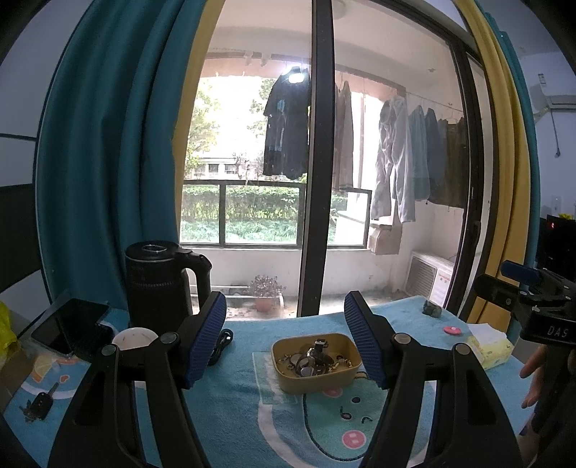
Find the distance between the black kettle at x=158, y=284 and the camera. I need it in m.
0.348
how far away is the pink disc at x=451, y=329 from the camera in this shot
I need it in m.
0.426
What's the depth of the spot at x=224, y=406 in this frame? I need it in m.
0.267
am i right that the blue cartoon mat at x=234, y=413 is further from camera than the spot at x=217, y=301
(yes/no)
yes
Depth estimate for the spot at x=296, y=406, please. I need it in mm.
281
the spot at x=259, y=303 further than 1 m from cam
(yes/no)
yes
